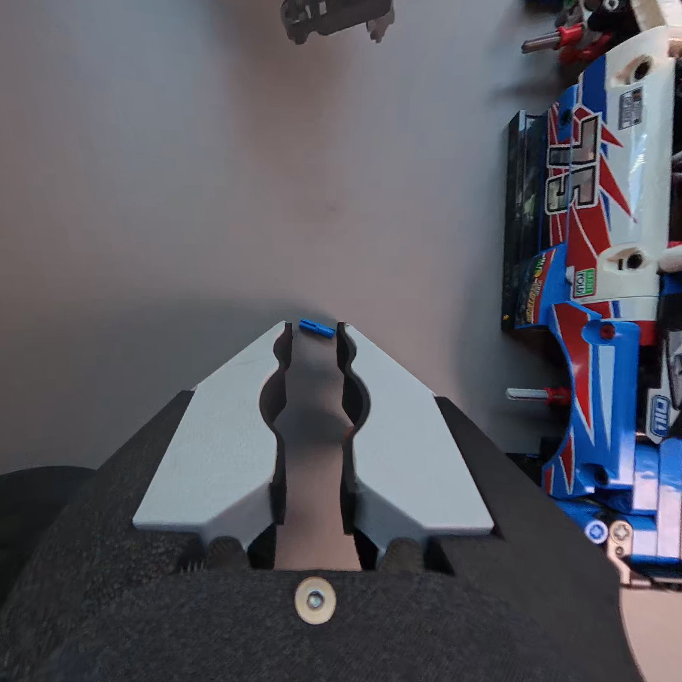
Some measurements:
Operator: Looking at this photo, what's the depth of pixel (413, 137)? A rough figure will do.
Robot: about 7 in
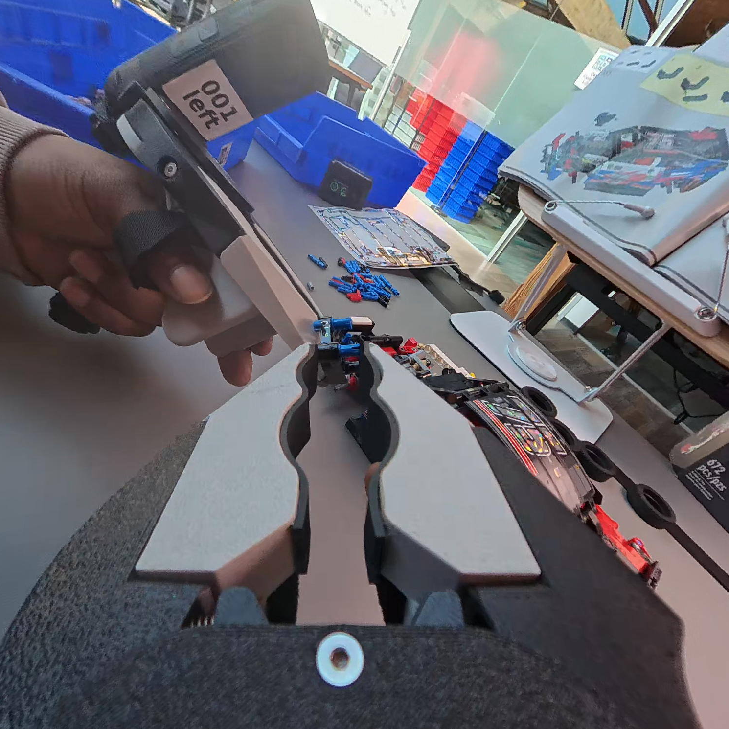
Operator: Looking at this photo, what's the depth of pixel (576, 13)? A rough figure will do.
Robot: about 162 in
